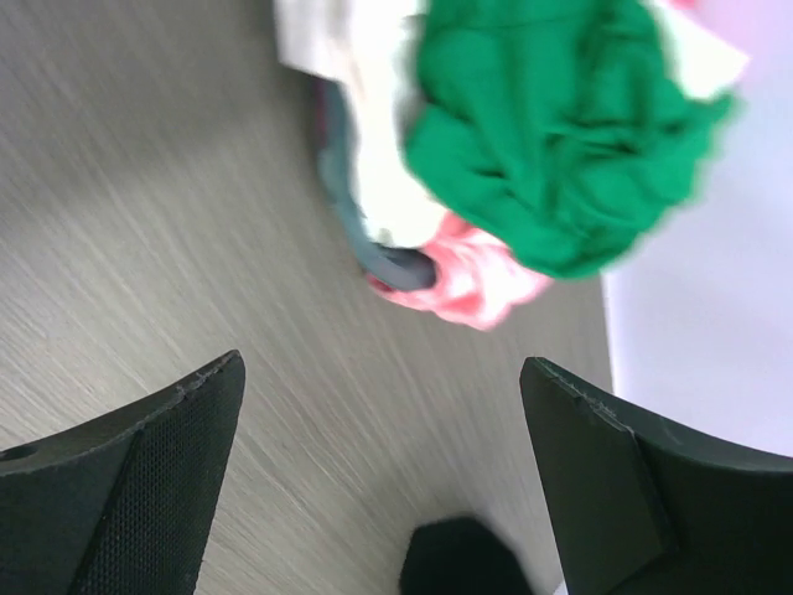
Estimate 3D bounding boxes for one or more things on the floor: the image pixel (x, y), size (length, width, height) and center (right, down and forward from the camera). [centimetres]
gray cloth: [399, 269], [14.6, 4.3, 8.6], [-3.6, -6.8, 32.2] cm

